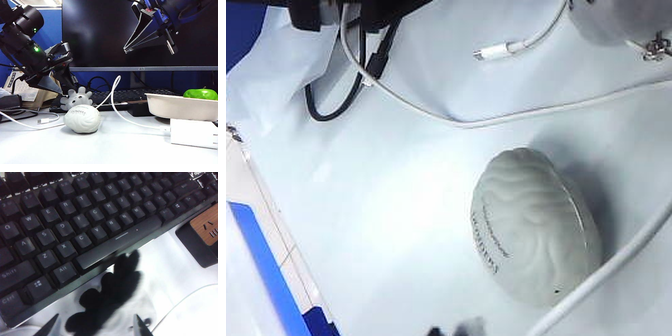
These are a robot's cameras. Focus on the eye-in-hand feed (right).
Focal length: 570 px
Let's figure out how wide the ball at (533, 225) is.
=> 6.6 cm
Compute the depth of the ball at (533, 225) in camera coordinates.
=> 24.1 cm
